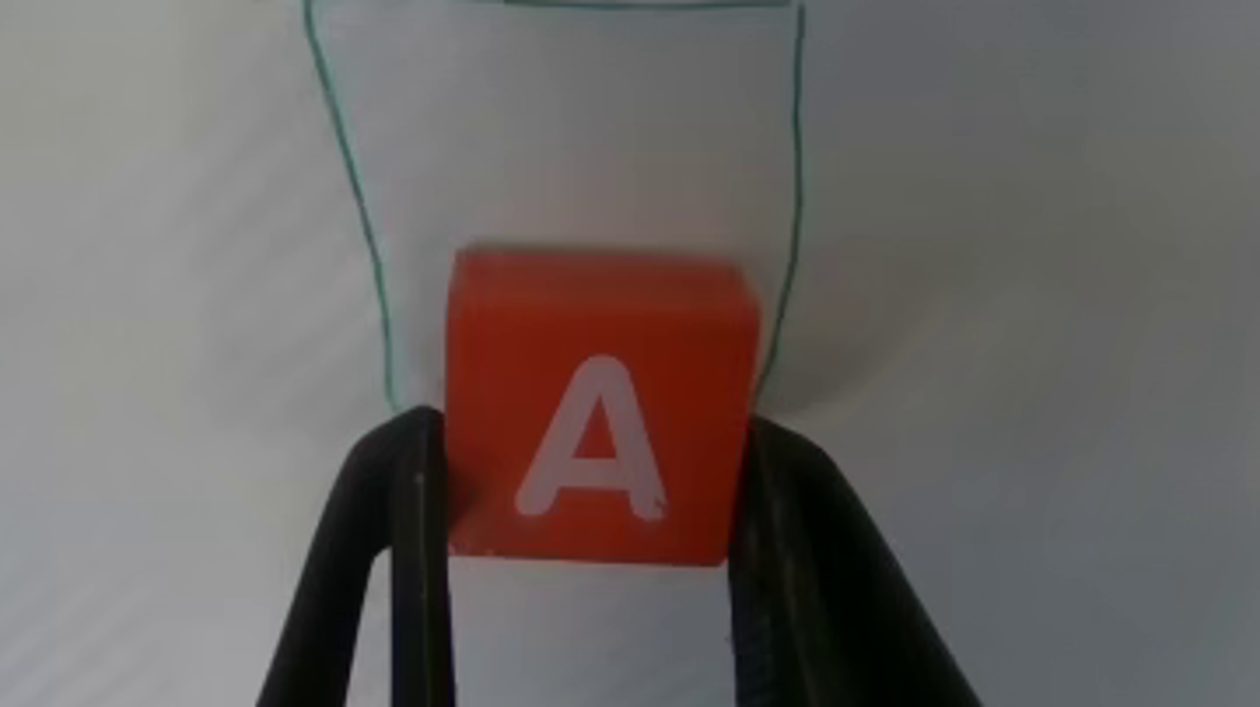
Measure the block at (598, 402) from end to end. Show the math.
Actual size ≈ 3.1 cm
Opposite edges: (591, 557), (606, 253)
Size in the image = sqrt((606 - 591)^2 + (557 - 253)^2) = 304 px
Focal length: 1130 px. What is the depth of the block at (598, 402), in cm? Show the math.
Depth = focal length * actual size / size in the image = 1130 * 3.1 / 304 = 11.5 cm
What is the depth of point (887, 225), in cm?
11.8
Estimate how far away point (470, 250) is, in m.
0.120
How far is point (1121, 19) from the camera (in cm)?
10.7
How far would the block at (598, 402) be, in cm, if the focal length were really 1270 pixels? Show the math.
Depth = focal length * actual size / size in the image = 1270 * 3.1 / 304 = 13.0 cm
